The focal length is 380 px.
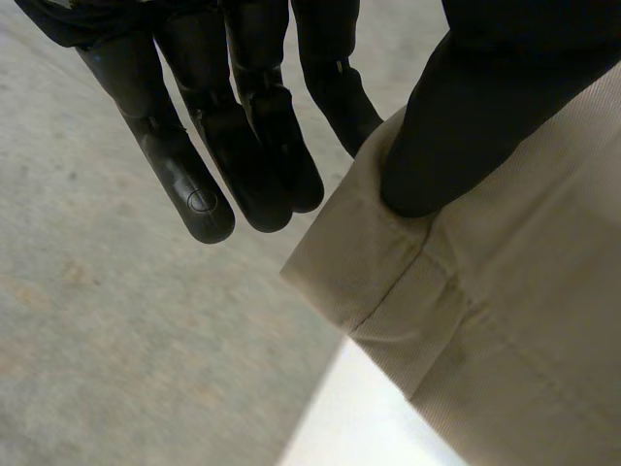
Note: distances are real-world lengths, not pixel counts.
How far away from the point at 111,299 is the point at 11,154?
0.246 meters

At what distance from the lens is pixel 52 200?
54.0cm

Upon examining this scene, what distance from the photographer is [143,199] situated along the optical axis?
573 millimetres

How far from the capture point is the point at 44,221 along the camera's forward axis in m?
0.535

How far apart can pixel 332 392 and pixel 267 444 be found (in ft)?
0.448

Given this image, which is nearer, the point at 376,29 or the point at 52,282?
the point at 52,282

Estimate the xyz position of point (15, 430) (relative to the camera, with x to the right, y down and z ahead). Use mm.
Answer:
(-394, 258, 503)

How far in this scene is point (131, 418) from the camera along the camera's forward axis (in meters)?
0.542

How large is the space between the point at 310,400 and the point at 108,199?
0.440 metres

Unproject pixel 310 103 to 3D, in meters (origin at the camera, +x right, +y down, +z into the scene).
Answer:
(-0.003, -0.231, 0.660)

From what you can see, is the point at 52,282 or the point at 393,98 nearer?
the point at 52,282

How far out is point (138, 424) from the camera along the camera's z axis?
544 millimetres

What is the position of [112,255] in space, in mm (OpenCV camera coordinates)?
(-292, 29, 554)

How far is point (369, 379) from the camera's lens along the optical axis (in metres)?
0.493

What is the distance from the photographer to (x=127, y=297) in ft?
1.820

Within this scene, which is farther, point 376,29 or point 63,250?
point 376,29

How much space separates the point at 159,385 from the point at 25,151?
386 mm

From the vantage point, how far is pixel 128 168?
1.875ft

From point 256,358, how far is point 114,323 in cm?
21.6

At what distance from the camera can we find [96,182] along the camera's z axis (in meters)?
0.558

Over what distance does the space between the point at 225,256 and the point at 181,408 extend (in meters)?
0.233
